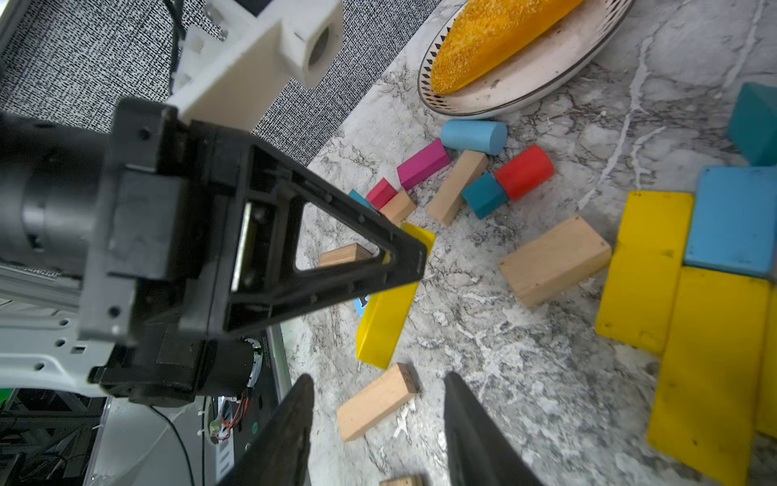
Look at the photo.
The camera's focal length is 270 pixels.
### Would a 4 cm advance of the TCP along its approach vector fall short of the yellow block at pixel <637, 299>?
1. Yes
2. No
1

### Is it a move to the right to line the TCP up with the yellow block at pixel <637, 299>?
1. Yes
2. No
1

